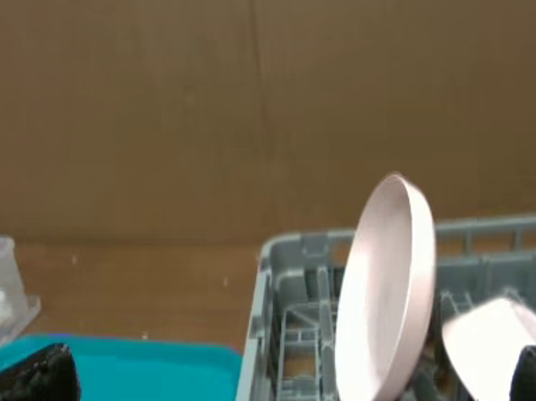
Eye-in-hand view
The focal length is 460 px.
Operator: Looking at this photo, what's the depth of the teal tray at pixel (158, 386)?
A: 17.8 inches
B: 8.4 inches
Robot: A
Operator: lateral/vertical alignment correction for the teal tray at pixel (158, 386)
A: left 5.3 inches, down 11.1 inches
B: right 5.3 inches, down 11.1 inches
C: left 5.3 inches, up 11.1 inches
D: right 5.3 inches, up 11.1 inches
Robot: A
